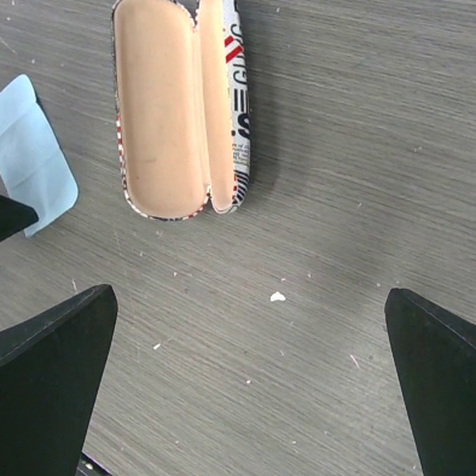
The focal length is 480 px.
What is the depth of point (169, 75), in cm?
33.0
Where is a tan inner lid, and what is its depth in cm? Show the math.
Pixel: (172, 70)
Endpoints: (165, 1), (184, 215)
Size in the image = √((184 - 165)² + (215 - 1)²) = 215 px
Actual size ≈ 15.2 cm
Depth = focal length · actual size / size in the image = 480 · 15.2 / 215 = 33.9 cm
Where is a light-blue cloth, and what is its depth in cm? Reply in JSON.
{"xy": [18, 137], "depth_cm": 42.4}
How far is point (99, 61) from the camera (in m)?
0.388
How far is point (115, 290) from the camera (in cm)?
37.6
